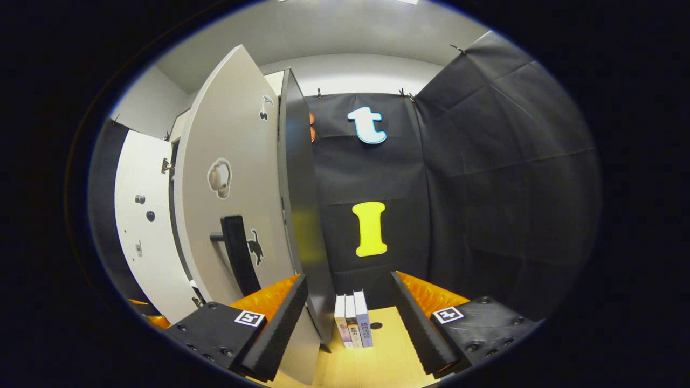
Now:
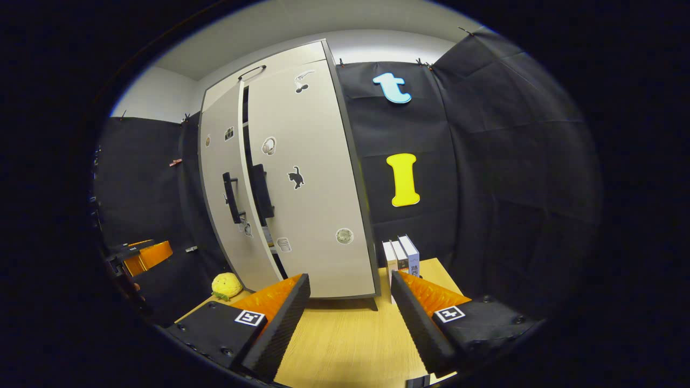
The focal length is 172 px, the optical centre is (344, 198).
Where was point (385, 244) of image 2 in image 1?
[338, 297]
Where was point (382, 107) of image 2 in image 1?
[353, 148]
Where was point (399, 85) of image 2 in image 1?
[375, 122]
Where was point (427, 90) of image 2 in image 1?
[406, 126]
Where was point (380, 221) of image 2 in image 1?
[343, 270]
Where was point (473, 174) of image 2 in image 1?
[447, 221]
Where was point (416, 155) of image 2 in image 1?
[386, 203]
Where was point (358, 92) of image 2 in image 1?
[329, 130]
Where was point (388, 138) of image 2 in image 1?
[356, 184]
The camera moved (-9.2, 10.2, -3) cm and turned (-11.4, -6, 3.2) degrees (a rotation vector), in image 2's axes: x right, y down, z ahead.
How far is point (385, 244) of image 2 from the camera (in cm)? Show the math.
Match in image 1: (338, 297)
Lens distortion: too large to triangulate
Depth by eye ~ 59.6 cm
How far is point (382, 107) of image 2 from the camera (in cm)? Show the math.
Match in image 1: (353, 148)
Lens distortion: too large to triangulate
Depth by eye ~ 76.1 cm
